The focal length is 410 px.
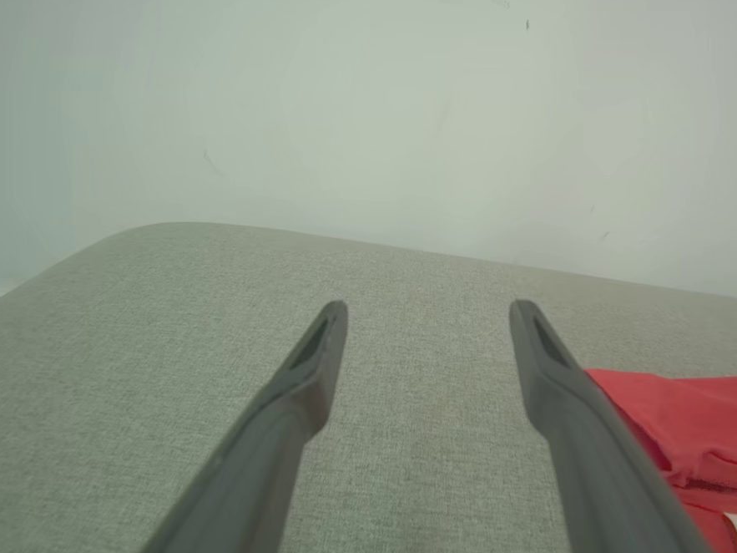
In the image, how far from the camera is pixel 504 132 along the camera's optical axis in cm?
52.9

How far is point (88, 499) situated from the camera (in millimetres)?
187

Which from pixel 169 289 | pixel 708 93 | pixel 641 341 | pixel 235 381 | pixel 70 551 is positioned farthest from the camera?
pixel 708 93

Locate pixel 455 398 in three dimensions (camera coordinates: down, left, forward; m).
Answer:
(0.074, -0.053, 0.237)

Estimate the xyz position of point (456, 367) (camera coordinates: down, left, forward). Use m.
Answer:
(0.060, -0.059, 0.260)

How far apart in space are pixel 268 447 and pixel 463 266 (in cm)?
35.7

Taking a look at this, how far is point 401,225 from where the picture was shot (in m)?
0.608

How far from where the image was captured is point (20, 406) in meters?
0.235

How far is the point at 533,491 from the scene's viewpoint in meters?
0.187

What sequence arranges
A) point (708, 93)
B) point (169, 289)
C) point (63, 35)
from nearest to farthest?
point (169, 289), point (708, 93), point (63, 35)

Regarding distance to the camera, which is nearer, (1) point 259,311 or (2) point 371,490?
(2) point 371,490

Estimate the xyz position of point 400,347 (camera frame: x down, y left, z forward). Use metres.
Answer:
(0.049, -0.022, 0.276)

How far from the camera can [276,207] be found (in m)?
0.629

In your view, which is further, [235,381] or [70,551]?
[235,381]

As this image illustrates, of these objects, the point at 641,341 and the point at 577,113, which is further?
the point at 577,113

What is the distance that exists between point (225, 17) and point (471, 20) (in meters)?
0.302

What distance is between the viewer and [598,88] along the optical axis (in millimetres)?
486

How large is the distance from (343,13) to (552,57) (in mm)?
259

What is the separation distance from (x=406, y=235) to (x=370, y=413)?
1.359ft

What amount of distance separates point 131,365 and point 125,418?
44mm

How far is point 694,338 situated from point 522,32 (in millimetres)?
399

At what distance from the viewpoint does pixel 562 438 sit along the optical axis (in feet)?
0.231

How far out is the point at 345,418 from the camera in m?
0.225
